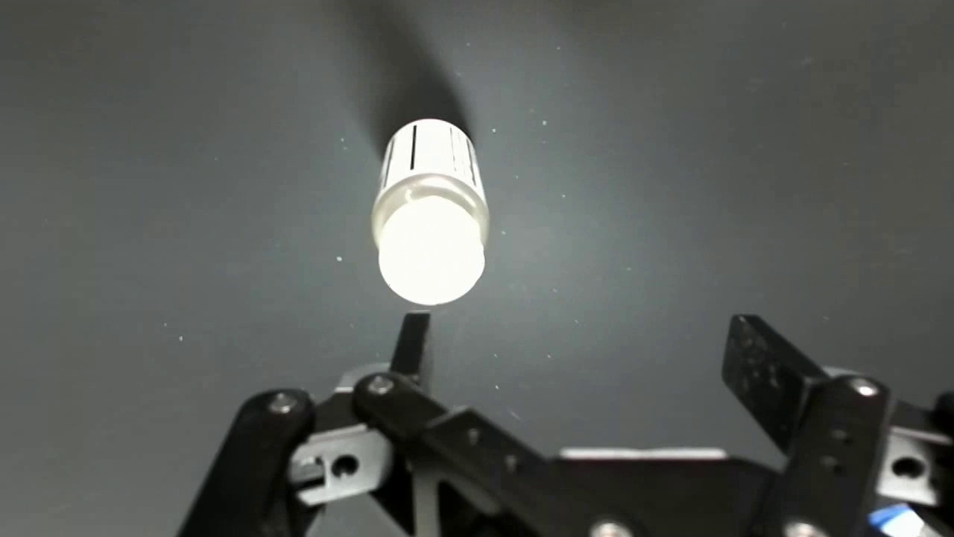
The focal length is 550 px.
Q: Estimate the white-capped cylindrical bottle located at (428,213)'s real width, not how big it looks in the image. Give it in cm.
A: 4.7 cm
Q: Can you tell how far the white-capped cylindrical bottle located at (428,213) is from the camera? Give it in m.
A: 0.202 m
